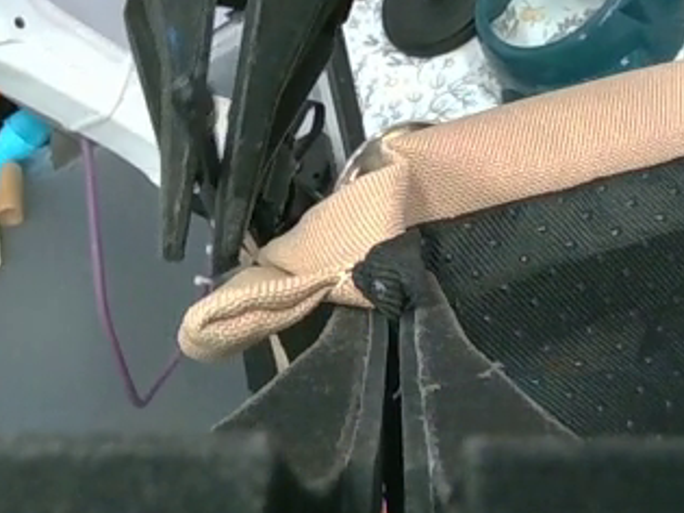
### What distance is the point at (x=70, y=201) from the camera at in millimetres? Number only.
922

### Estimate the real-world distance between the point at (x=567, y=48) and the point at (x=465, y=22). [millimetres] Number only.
145

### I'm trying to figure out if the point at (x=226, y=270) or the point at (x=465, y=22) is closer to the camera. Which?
point at (x=226, y=270)

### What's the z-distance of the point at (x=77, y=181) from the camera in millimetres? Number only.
930

